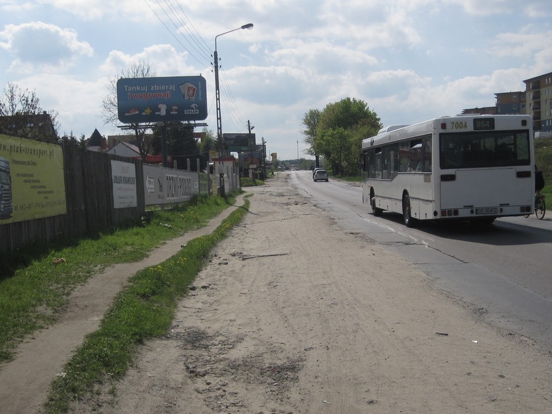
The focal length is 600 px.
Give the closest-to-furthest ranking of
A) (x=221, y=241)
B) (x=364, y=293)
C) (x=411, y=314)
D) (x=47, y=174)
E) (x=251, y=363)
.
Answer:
(x=251, y=363) < (x=411, y=314) < (x=364, y=293) < (x=47, y=174) < (x=221, y=241)

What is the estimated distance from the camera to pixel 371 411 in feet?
15.0

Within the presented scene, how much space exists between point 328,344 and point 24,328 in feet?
10.5

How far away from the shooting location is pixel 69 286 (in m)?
8.43

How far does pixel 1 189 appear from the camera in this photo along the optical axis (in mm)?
9339

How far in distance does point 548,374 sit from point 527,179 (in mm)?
11147

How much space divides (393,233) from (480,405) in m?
12.3

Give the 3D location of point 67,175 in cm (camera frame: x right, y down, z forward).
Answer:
(-434, -66, 1251)

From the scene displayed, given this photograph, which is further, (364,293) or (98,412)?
(364,293)

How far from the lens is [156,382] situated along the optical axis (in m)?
5.41

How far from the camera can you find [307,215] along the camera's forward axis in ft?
81.7

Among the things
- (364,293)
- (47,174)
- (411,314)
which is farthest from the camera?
(47,174)

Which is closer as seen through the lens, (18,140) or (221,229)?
(18,140)

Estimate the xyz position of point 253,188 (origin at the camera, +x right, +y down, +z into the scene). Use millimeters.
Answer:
(-2586, -2197, 70117)

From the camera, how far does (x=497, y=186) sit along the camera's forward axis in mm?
15234

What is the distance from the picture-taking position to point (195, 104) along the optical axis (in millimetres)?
42478

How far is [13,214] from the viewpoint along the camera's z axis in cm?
973

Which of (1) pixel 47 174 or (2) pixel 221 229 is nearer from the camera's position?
(1) pixel 47 174

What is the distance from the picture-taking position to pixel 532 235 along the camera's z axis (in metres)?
14.8

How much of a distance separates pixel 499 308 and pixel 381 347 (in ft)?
7.70

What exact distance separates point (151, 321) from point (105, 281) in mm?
2229

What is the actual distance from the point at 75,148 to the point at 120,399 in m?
9.15

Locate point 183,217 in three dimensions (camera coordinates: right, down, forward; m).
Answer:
(-3.33, 0.37, 21.67)
